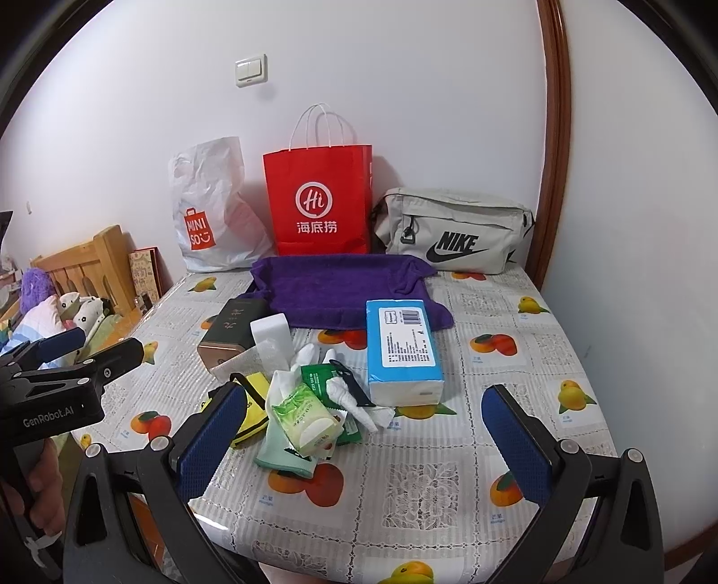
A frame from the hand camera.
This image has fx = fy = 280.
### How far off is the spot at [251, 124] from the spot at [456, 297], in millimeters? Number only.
673

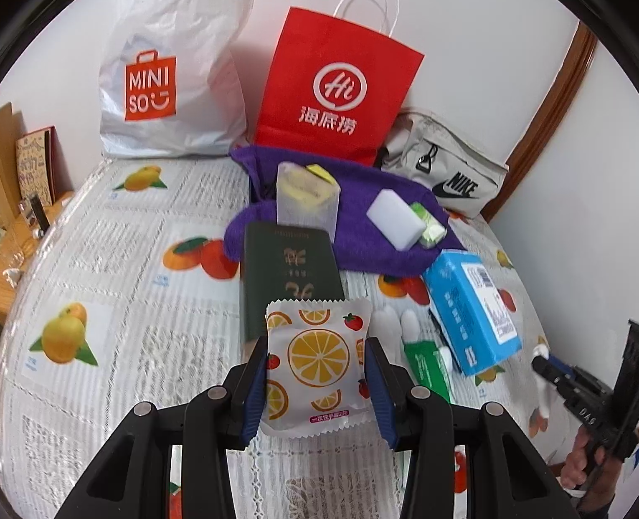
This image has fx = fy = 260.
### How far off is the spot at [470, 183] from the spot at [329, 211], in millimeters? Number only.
378

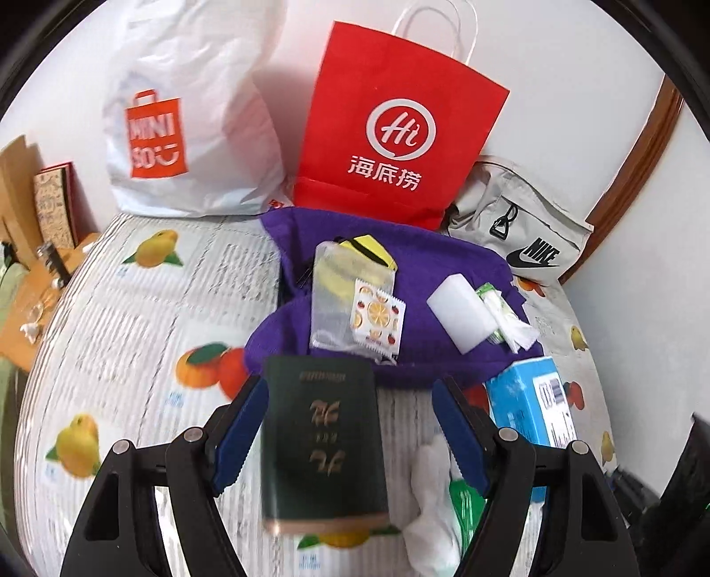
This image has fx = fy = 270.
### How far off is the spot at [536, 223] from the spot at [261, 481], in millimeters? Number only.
495

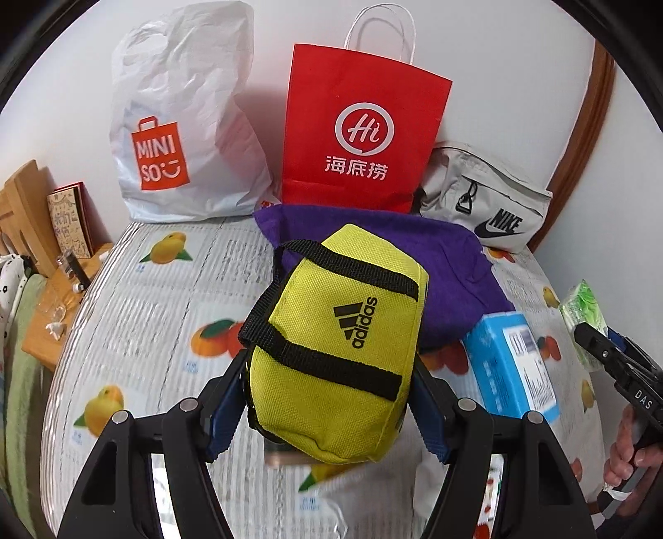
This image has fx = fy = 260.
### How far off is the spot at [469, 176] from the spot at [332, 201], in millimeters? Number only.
253

